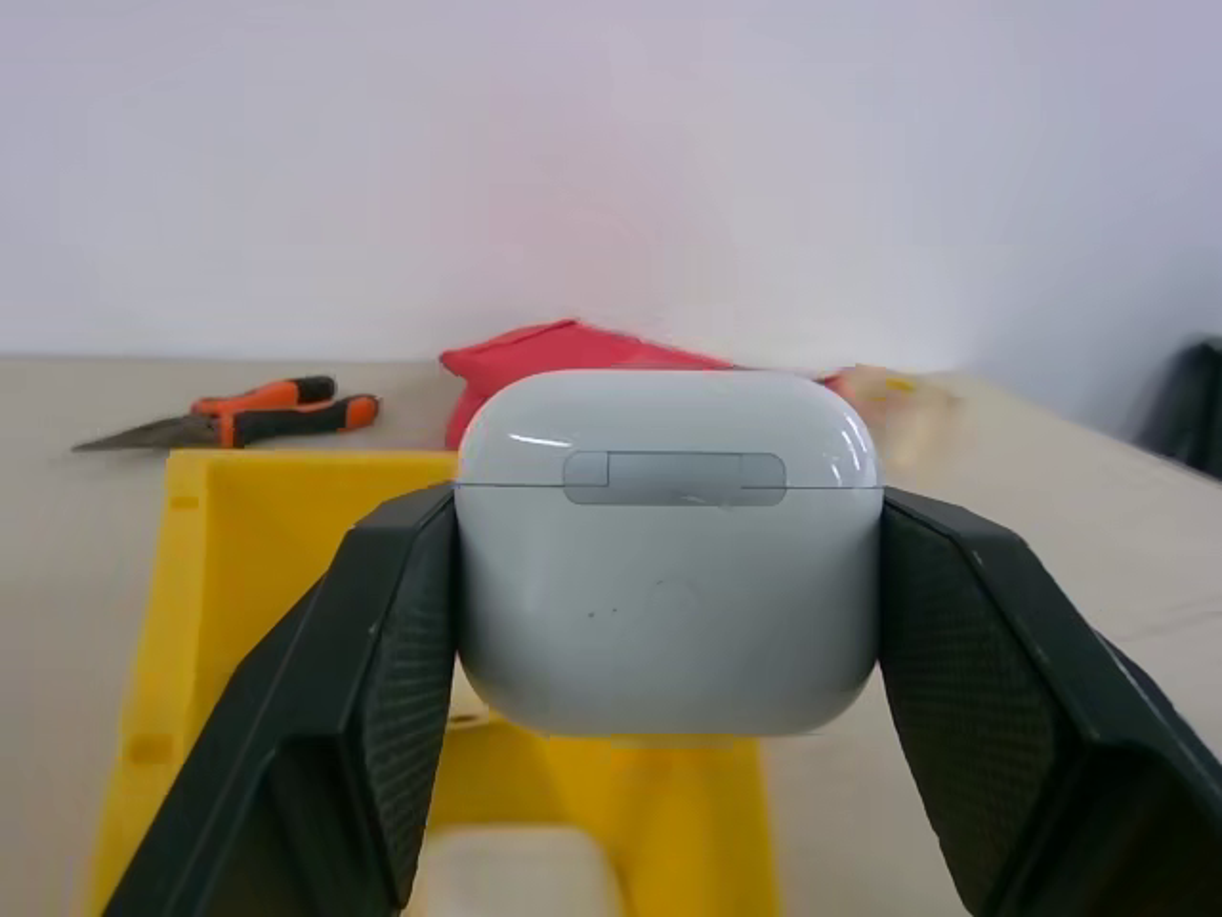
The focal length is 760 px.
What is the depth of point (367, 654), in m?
0.062
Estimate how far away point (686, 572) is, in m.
0.085
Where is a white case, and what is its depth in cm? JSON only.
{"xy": [669, 553], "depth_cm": 8.5}
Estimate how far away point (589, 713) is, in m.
0.086
